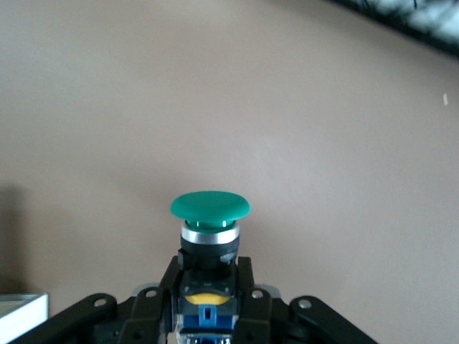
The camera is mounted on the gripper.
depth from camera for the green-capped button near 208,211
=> Approximately 0.133 metres
